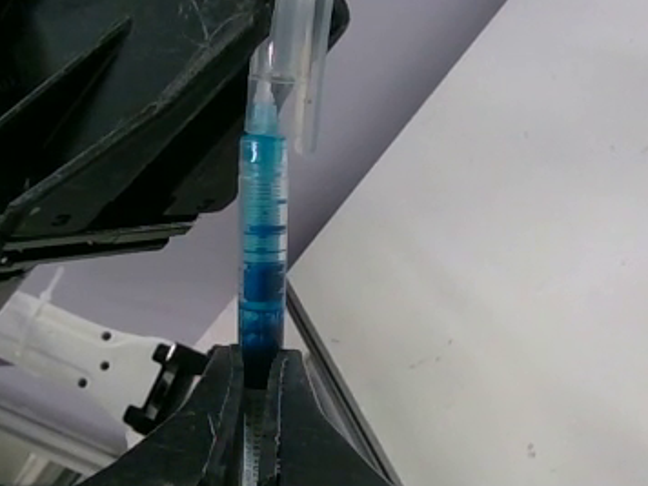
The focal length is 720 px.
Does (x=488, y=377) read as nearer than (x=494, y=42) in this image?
Yes

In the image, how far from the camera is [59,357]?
18.71 inches

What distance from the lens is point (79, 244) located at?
182 millimetres

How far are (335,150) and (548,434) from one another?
0.44 m

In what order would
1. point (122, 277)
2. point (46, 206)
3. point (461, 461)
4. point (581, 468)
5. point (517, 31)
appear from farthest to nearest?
point (122, 277), point (517, 31), point (461, 461), point (581, 468), point (46, 206)

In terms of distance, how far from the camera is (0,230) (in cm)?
16.1

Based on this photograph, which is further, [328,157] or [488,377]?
[328,157]

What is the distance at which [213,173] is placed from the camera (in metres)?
0.18

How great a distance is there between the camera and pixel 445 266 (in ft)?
1.87

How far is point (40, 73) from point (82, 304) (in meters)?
0.64

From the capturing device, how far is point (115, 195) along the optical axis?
0.533ft

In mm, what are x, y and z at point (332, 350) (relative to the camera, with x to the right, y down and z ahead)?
(7, 95, 631)

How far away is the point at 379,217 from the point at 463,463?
29.1 cm

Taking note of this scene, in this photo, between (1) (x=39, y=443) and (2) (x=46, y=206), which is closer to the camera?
(2) (x=46, y=206)

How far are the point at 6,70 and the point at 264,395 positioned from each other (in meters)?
0.11

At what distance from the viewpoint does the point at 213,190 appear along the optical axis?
18.6 centimetres

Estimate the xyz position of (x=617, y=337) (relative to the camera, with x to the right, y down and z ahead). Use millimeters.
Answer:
(169, 55, 416)

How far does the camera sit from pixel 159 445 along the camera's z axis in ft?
0.30

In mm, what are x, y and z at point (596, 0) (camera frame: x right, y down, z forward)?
(225, -200, 610)

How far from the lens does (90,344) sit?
0.48m

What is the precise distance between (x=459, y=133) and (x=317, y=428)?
1.933 feet

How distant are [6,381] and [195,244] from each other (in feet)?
0.85

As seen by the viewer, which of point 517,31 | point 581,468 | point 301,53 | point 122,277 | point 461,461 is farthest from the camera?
point 122,277
